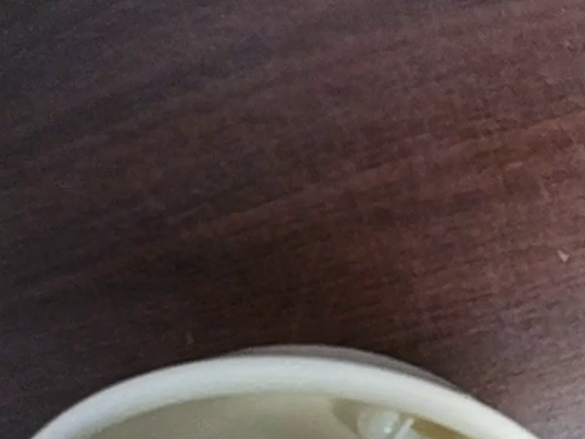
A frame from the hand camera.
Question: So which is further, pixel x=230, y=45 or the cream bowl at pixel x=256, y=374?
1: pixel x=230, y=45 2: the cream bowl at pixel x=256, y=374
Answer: 1

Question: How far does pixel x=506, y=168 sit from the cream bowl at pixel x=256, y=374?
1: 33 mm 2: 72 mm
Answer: 2

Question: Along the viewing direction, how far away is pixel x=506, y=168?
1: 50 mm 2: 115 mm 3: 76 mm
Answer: 2

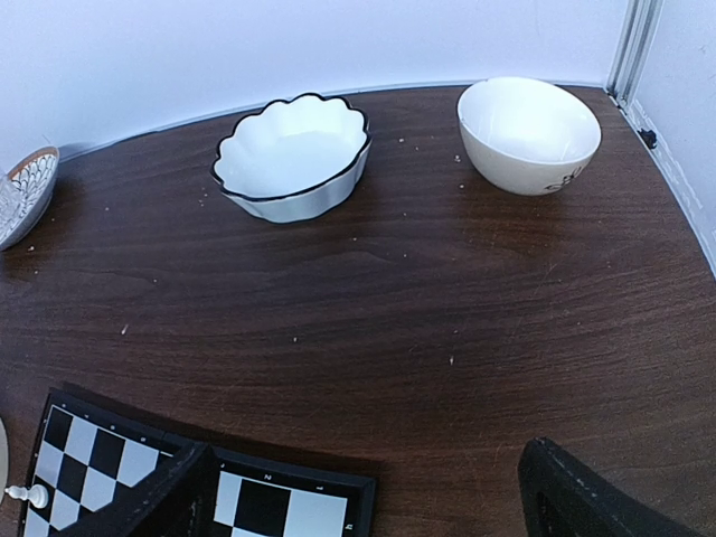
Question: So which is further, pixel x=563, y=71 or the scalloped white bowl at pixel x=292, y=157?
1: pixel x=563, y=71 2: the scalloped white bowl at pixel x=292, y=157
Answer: 1

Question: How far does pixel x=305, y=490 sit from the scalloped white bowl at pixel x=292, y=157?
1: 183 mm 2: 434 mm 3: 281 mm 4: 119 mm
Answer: 3

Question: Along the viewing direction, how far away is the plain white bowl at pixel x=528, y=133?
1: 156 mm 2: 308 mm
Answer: 2

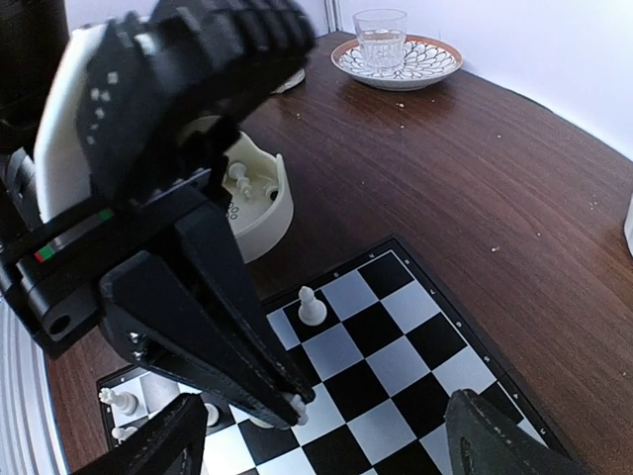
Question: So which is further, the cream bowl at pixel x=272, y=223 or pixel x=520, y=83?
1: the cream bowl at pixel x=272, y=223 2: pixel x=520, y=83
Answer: 2

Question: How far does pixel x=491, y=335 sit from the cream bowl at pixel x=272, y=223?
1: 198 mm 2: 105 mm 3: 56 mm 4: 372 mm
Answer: 1

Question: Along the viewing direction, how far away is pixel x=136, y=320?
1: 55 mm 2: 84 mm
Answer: 2

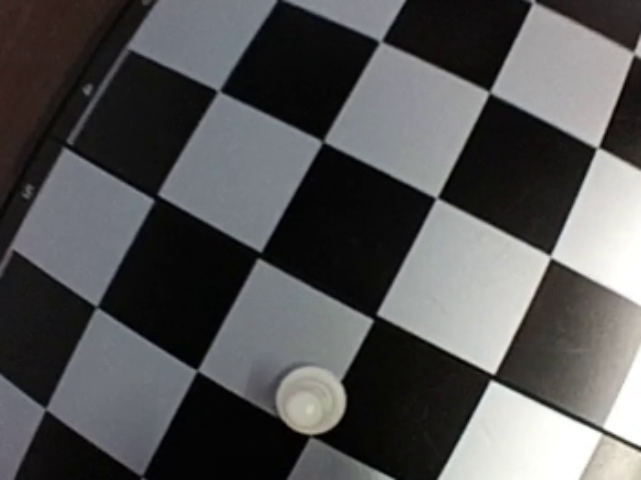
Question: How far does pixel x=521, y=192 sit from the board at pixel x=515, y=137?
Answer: 14 mm

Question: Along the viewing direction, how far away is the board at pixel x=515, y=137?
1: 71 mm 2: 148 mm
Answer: 2

